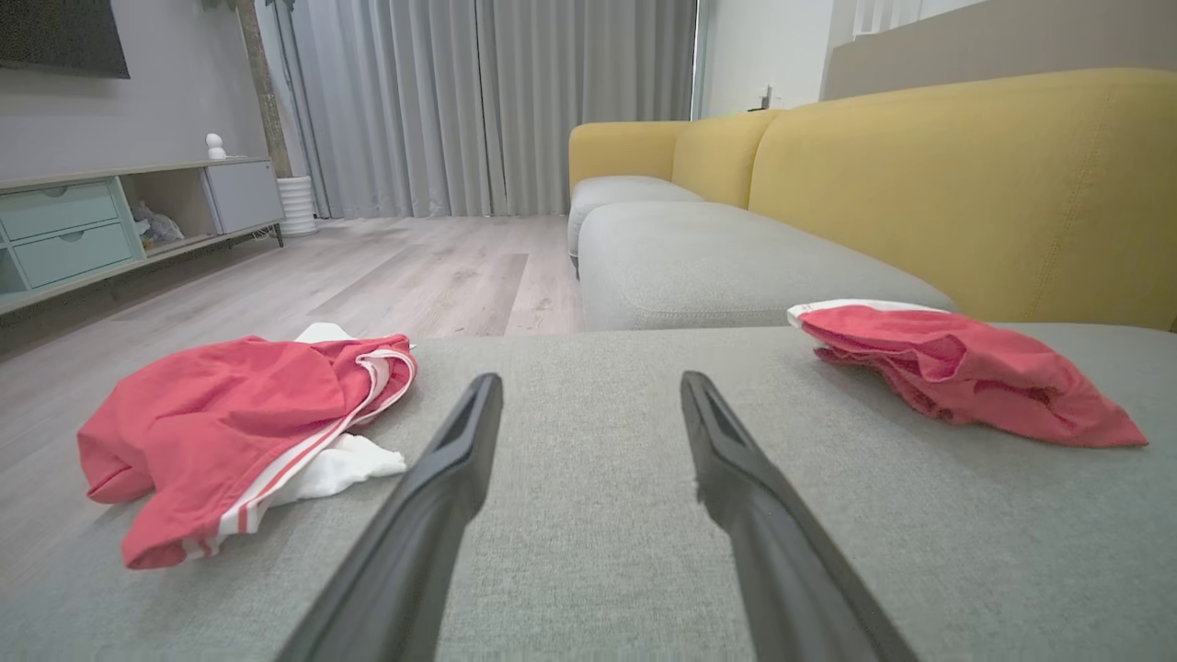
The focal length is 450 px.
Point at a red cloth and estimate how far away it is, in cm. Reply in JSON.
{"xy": [970, 370], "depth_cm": 25.6}
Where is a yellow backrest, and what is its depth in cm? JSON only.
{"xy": [995, 182], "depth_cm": 68.7}
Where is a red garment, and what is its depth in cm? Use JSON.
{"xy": [214, 424], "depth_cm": 23.5}
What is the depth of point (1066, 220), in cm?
60.0
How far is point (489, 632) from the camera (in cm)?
18.6
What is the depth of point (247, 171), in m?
2.289
